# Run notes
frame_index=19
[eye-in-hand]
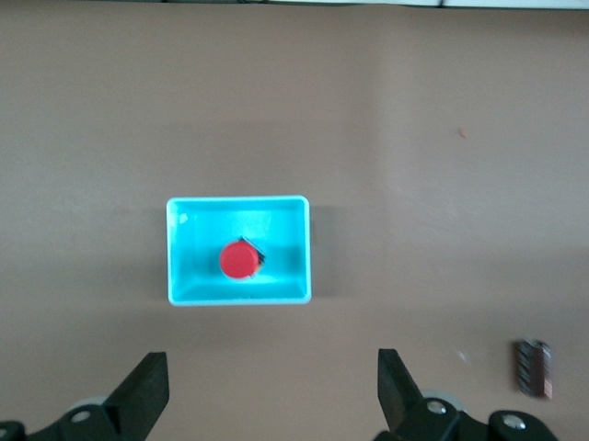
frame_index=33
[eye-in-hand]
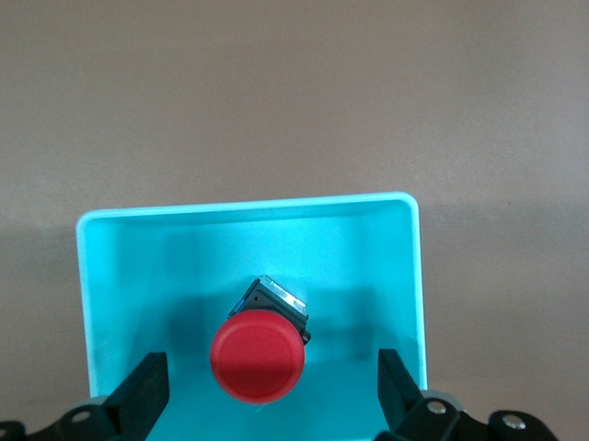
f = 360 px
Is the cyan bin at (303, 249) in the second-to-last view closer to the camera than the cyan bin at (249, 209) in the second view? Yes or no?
No.
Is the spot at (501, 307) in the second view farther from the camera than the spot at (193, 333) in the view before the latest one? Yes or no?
No.
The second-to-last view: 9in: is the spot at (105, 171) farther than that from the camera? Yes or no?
Yes.
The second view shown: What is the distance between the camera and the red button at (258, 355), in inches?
5.6in.
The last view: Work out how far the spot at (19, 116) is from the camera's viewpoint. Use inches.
8.5in.
